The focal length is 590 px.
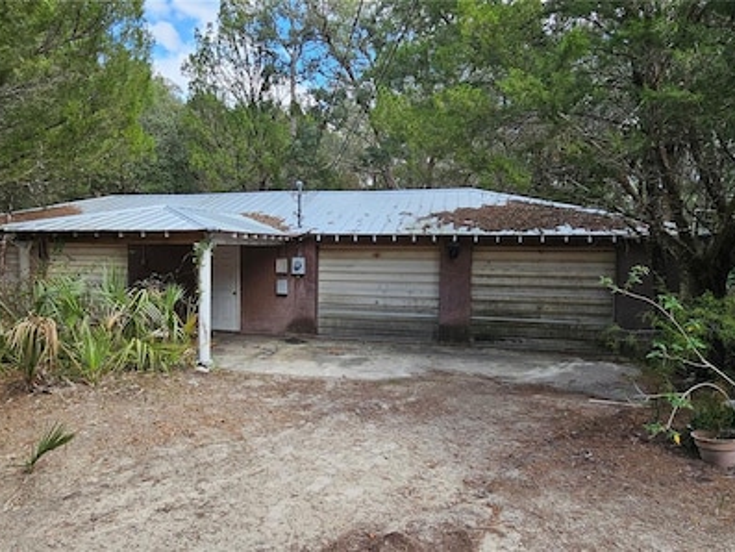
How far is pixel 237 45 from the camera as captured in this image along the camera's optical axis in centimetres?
1849

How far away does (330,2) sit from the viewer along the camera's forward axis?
62.8ft

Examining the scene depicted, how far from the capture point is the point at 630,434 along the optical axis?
16.5 feet

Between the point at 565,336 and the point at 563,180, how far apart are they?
10.7ft

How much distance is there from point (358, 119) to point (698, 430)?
17359mm

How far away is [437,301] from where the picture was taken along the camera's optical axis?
10.2 metres

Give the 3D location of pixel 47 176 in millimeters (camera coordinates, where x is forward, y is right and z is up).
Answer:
(6236, -3536, 1093)

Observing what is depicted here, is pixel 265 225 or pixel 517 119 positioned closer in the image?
pixel 517 119

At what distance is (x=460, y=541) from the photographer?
3100mm

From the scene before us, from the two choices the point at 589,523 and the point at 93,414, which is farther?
the point at 93,414

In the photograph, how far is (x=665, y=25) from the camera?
5003 mm

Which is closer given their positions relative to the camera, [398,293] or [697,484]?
[697,484]

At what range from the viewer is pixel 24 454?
13.4 feet

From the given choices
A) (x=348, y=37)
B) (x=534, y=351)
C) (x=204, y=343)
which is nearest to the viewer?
(x=204, y=343)

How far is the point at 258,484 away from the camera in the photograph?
3.80 m

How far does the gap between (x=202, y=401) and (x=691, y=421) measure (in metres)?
4.30

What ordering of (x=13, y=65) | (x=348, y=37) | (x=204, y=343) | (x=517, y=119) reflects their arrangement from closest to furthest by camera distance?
(x=13, y=65) → (x=517, y=119) → (x=204, y=343) → (x=348, y=37)

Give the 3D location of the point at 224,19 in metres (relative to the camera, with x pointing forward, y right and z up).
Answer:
(17.99, -4.44, 7.94)

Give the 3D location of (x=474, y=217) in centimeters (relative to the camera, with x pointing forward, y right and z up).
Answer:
(1027, 180, 99)

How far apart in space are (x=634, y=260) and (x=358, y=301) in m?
4.40

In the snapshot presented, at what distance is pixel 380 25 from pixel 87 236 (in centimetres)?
1379

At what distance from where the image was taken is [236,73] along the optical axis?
18.4 meters

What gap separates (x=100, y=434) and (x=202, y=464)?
1.11 meters
